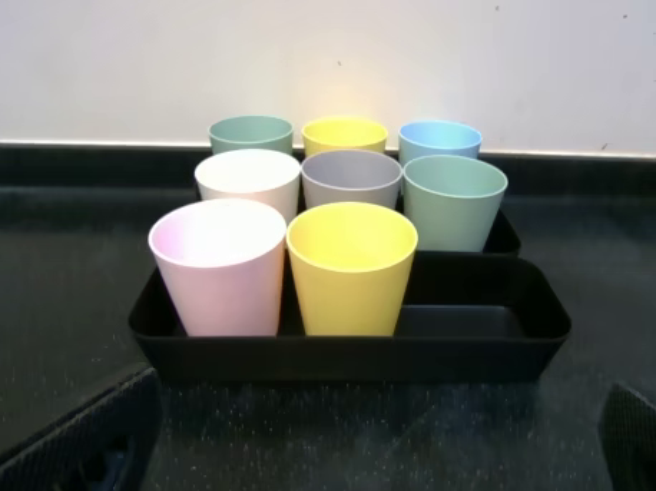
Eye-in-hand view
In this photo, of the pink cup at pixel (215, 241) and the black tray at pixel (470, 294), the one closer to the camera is the pink cup.
